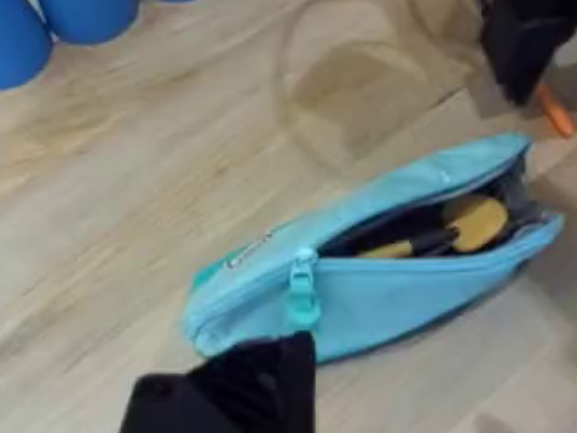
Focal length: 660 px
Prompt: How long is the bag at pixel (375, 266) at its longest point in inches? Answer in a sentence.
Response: Along its longest axis, the bag at pixel (375, 266) measures 9.1in.

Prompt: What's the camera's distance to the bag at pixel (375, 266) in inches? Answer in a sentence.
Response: The estimated depth of the bag at pixel (375, 266) from the camera is 14.4in.

